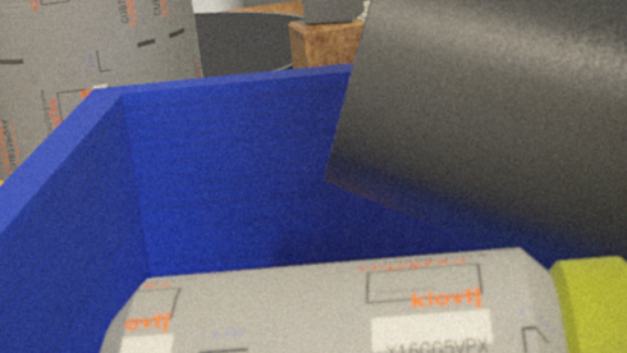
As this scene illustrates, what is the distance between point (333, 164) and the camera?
30.6 cm

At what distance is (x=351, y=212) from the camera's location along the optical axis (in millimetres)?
462

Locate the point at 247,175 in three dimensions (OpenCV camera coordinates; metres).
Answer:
(-0.023, 0.000, 0.461)

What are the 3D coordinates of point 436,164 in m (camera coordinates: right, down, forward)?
(0.028, -0.003, 0.295)

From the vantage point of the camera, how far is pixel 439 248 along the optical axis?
1.522ft

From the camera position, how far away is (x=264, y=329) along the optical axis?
226 mm

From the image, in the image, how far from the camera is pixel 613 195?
11.30 inches

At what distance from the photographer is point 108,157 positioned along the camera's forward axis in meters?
0.43

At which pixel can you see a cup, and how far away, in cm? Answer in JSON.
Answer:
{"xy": [599, 111], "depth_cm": 28.4}

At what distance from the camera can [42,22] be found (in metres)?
0.46

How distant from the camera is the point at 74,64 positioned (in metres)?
0.47

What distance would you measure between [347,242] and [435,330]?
0.804ft
